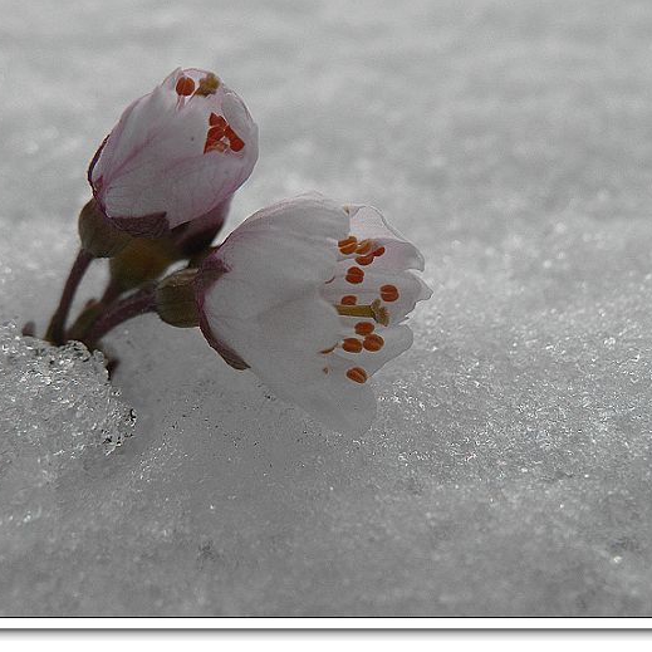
Checking: how far is the flower bud seen at (173, 155) from my camera right now?

11.2 centimetres

i need the depth for the flower stem seen at (67, 298)

12.4 centimetres

Which is farther away in this picture, pixel (268, 513) or pixel (260, 76)?

pixel (260, 76)

What's the range from the camera to pixel (347, 109)?

17.6 centimetres

Give me the range from the camera to the cherry blossom flower seen at (313, 304).

11.0 centimetres

